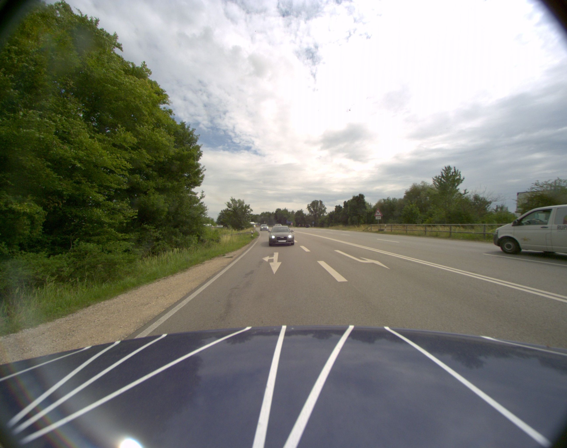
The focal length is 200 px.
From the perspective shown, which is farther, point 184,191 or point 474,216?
point 474,216

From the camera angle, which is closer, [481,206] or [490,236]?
[490,236]

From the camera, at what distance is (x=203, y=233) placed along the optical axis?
44.8 feet

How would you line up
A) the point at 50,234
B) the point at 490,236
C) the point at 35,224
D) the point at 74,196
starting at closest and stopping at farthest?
the point at 35,224
the point at 74,196
the point at 50,234
the point at 490,236

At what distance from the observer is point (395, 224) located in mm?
45418

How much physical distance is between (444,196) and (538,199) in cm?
1274

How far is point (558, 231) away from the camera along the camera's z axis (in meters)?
6.83

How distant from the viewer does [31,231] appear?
18.2 feet

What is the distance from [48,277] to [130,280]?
1774mm

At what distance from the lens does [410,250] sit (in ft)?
36.7

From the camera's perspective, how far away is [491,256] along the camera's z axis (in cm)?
866

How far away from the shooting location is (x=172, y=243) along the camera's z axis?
35.8ft

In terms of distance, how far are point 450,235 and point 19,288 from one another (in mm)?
22950

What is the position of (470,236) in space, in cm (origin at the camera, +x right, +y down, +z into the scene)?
(1380, 74, 1475)

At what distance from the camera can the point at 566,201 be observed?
15400mm

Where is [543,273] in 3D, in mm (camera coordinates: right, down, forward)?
(7552, 1390, 5812)

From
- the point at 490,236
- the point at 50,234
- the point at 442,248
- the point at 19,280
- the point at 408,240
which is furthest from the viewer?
the point at 408,240

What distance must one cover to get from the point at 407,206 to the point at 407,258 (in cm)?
3662

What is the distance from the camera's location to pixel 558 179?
15961mm

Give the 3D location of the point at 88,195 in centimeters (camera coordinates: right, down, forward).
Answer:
(-650, -102, 658)

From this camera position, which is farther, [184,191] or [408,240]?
[408,240]

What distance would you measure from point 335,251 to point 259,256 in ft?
14.3

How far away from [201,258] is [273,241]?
5232 mm
